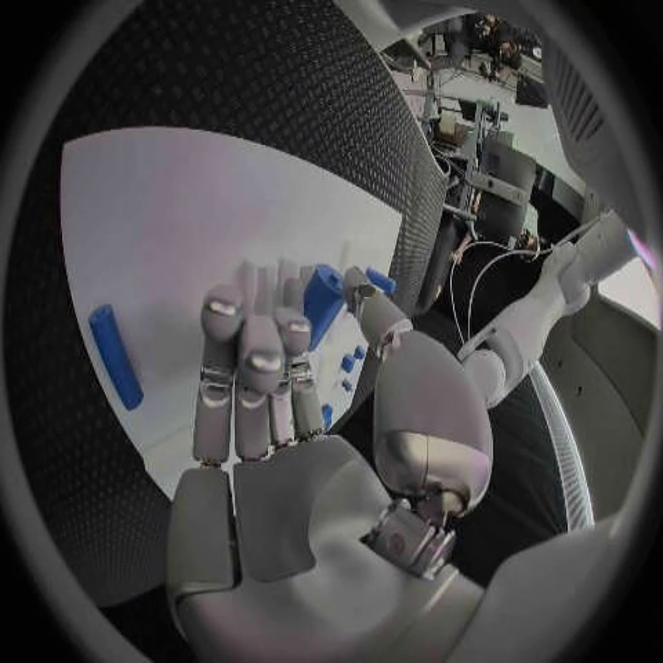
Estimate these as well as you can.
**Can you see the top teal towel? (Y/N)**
N

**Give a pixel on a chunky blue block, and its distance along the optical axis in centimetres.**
(321, 299), 15.0 centimeters

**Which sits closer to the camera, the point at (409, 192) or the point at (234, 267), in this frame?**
the point at (234, 267)

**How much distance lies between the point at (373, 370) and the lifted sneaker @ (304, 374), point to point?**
I'd need a view that shows the lifted sneaker, and this one doesn't.

